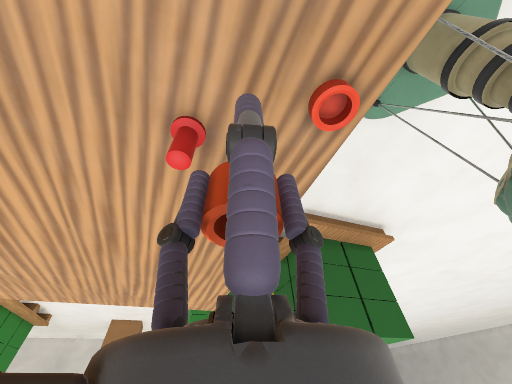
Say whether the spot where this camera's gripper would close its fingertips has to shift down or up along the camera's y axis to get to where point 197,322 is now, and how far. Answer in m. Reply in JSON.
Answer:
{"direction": "down", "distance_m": 0.051}

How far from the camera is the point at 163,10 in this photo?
178mm

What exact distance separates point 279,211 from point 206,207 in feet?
0.143

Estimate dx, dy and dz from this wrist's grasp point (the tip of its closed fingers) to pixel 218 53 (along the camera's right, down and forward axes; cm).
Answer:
(-3.0, -12.1, 7.2)

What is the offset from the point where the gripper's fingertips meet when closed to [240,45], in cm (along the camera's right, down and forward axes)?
(-0.8, -12.6, 6.8)

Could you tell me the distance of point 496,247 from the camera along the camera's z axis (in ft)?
7.332

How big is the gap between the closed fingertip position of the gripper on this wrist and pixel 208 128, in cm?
15.3

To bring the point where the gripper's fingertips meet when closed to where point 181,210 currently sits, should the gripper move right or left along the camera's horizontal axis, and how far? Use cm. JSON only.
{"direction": "left", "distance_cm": 3.6}

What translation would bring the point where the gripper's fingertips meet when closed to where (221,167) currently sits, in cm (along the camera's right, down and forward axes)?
(-1.6, -0.2, 0.7)

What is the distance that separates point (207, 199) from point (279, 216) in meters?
0.045

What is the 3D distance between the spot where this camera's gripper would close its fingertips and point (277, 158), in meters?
0.173

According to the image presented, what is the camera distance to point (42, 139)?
0.260m

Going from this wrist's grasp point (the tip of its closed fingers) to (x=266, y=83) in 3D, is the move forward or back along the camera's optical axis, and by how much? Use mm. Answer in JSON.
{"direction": "forward", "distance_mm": 93}

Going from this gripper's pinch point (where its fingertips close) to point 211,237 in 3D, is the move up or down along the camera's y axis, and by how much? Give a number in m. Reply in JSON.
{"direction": "down", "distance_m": 0.044}

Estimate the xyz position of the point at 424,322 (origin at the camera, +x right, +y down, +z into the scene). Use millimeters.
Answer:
(4001, 3098, 4898)

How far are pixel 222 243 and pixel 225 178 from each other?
0.045 metres

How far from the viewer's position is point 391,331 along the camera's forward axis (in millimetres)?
1331

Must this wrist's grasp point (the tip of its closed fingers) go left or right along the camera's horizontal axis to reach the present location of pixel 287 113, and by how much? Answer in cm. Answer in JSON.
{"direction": "right", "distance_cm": 4.5}

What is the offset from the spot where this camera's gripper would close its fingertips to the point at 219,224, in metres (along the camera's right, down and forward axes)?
(-0.018, 0.037, 0.012)

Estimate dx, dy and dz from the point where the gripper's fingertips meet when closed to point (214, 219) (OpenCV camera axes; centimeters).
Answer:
(-1.7, 3.1, -1.0)
